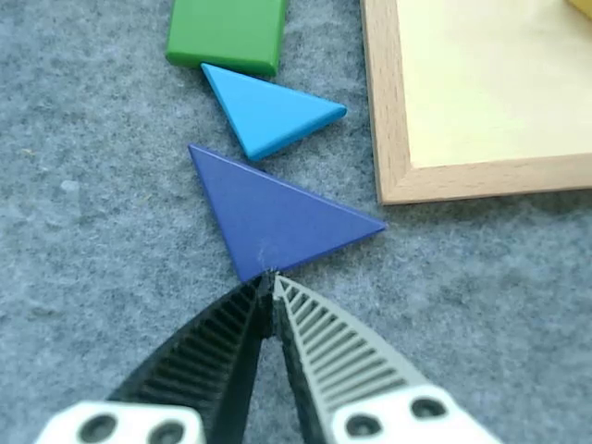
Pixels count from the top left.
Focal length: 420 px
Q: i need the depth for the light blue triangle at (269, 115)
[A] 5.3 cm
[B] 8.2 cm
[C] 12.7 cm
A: [C]
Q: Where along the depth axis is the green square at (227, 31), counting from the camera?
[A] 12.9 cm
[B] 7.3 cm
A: [A]
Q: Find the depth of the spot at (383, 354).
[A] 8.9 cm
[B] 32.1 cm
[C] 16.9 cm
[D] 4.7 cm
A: [A]
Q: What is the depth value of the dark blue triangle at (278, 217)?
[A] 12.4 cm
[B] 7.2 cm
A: [A]
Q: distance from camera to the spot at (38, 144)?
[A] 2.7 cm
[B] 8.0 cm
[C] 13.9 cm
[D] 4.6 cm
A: [C]
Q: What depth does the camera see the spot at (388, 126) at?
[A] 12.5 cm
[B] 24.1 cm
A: [A]
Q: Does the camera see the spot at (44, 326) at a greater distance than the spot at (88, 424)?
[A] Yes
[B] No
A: [A]
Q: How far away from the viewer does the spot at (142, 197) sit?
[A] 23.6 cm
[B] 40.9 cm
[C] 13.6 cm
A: [C]
